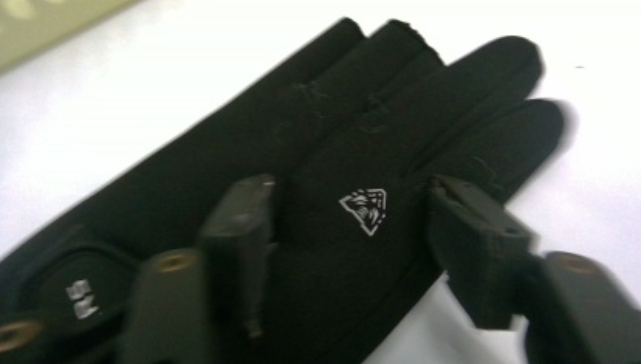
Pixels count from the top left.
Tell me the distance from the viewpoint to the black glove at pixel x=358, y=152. 11.0 cm
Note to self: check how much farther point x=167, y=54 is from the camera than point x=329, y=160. 4.9 cm
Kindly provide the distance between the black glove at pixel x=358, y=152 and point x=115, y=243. 8.0 cm
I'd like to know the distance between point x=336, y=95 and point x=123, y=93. 9.7 cm
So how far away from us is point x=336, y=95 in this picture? 12.6 cm
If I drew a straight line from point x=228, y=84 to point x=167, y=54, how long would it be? 3.7 cm
